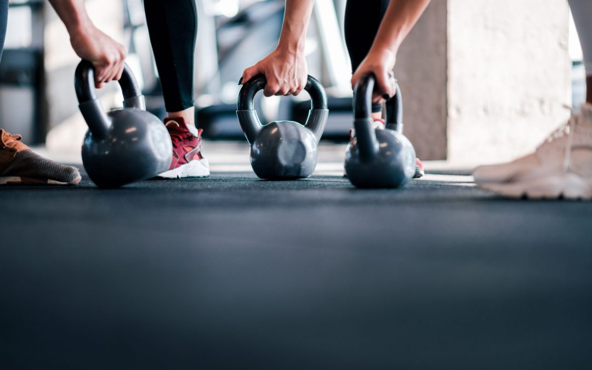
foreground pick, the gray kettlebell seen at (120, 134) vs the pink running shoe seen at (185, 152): gray kettlebell
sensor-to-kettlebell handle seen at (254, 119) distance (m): 1.9
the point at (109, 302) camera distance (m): 1.1
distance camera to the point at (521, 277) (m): 1.1
